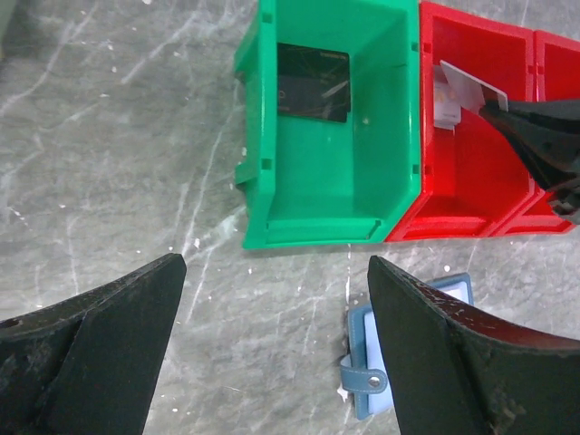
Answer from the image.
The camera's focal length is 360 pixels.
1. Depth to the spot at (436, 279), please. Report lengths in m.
0.361 meters.
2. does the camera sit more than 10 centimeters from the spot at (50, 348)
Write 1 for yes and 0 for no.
0
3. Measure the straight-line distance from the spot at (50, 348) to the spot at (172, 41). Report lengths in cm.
26.2 centimeters
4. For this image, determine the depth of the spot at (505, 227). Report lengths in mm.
It's 327 millimeters away.
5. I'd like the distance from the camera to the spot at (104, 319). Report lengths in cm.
That's 8.9 centimeters.
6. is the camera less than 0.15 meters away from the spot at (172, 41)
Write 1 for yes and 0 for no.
0
